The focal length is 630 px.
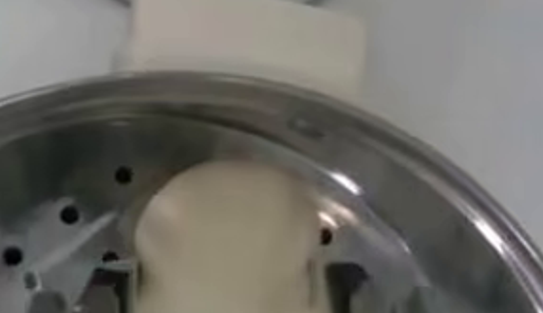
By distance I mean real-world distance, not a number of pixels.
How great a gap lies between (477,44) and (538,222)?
13.5 cm

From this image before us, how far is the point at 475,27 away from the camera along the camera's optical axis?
462mm

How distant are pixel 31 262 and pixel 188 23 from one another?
0.344 feet

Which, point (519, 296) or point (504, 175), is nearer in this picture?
point (519, 296)

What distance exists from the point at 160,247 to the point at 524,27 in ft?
1.17

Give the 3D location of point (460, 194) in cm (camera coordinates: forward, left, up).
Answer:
(24.5, -7.0, -1.4)

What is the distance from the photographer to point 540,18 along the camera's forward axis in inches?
18.92

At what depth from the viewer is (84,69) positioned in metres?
0.37

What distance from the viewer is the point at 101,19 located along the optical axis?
37.3cm

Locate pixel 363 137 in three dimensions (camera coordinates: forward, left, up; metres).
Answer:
(0.244, -0.034, 0.007)

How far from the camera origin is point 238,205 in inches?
9.52

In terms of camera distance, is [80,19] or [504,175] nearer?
[80,19]

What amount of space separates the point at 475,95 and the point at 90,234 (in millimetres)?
312

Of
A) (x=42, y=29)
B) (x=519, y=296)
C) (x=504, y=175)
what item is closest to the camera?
(x=519, y=296)

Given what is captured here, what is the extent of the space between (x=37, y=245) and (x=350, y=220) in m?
0.12

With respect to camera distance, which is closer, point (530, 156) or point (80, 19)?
point (80, 19)

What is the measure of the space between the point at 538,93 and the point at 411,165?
277 millimetres

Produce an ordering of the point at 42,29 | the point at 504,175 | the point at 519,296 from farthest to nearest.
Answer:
the point at 504,175
the point at 42,29
the point at 519,296

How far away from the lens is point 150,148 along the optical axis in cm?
24.4

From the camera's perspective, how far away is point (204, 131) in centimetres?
24.9

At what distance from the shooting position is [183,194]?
0.24m

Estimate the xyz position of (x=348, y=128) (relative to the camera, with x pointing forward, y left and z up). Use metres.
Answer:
(0.244, -0.028, 0.011)

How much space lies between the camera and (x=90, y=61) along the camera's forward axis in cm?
37.2
